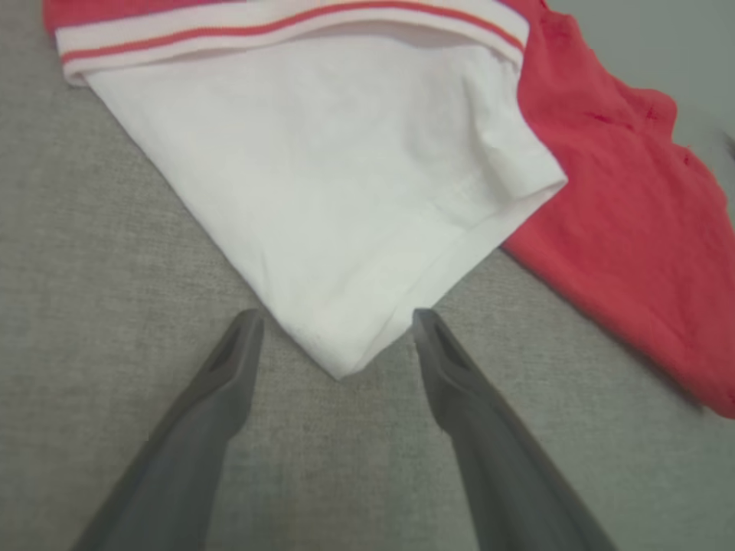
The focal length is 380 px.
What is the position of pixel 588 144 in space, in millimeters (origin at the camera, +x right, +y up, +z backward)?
(94, 56, -167)

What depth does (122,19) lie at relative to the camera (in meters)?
0.11

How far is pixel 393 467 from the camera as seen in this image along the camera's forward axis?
101 millimetres

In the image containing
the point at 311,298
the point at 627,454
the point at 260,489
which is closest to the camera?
the point at 260,489

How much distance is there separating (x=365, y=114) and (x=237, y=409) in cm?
10.0

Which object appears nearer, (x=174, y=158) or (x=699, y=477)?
(x=174, y=158)

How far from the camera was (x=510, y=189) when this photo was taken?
129mm

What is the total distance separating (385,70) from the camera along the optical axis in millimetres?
128

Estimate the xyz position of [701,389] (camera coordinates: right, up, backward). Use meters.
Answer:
(0.130, -0.044, -0.147)

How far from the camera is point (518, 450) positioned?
0.208 feet

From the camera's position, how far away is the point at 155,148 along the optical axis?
10.7cm

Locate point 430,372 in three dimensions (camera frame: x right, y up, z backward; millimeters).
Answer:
(14, -22, -87)

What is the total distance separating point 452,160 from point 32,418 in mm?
136

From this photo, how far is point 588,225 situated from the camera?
0.15m

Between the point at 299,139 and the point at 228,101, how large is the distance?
0.082 feet

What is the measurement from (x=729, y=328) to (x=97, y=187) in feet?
0.73

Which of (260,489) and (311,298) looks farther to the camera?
(311,298)

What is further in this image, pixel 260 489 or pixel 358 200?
pixel 358 200

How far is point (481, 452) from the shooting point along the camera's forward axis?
0.07m

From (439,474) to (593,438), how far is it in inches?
2.51

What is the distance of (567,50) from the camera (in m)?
0.17

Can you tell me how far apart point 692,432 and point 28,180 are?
9.65 inches

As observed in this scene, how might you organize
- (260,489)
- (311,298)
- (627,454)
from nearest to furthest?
(260,489)
(311,298)
(627,454)
